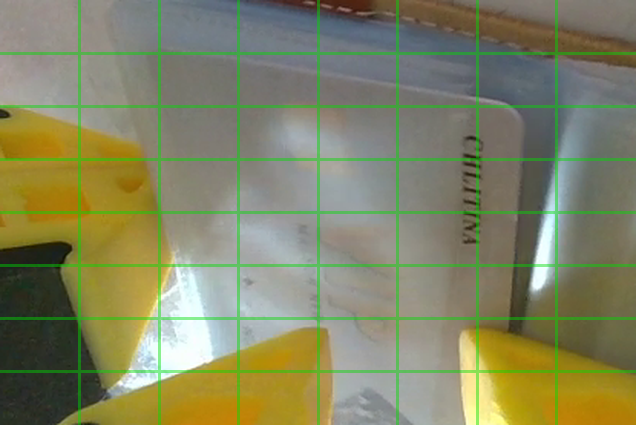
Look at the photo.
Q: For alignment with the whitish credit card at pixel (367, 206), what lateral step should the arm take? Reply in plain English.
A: It's 5mm left.
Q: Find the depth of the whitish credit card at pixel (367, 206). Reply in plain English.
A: About 87mm from the camera.
